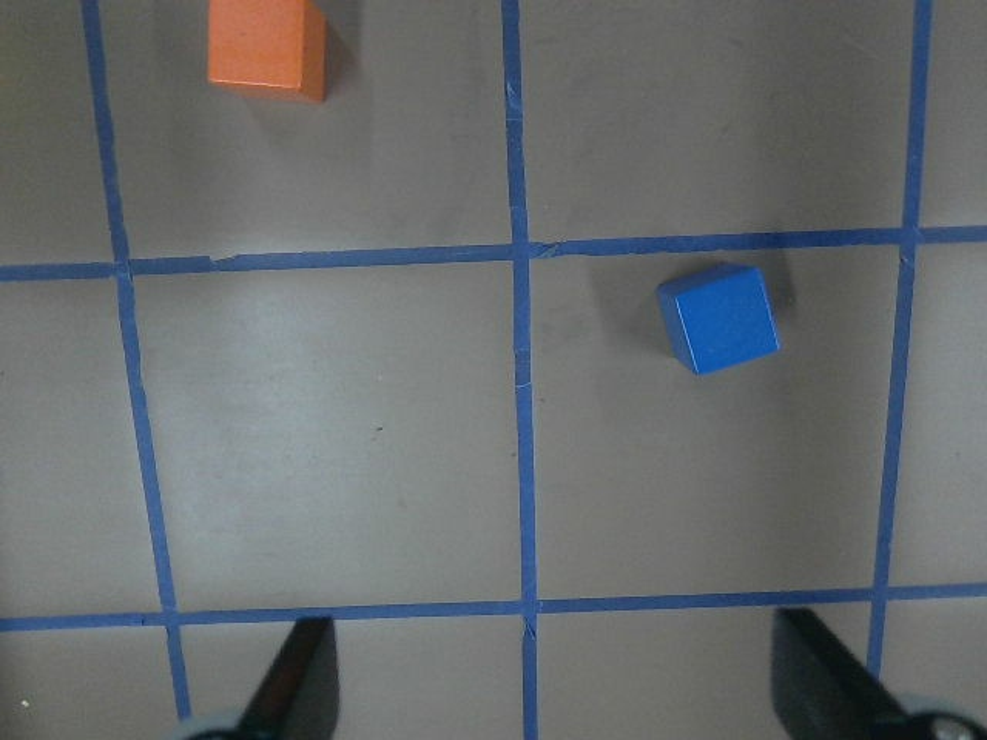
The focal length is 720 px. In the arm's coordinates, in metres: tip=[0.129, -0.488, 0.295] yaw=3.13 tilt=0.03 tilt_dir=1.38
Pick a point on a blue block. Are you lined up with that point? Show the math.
Blue block: pixel (714, 309)
Going straight down, the gripper lands at: (519, 396)
Error right in the picture ≈ 0.107 m
Error up in the picture ≈ 0.055 m
Picture right, in the arm's axes = (cos(yaw), sin(yaw)) = (cos(3.13), sin(3.13)) = (-1.000, 0.012)
Picture up, in the arm's axes = (-sin(yaw), cos(yaw)) = (-0.012, -1.000)
Move = error right × picture right + error up × picture up = 0.107 × (-1.000, 0.012) + 0.055 × (-0.012, -1.000) = (-0.108, -0.054) m
Goal = tip + move = (0.129, -0.488) + (-0.108, -0.054) = (0.021, -0.542) m
Distance to move = √((-0.108)² + (-0.054)²) = 0.121 m
Lined up (within 0.02 m)? 0.121 ≥ 0.02, so no
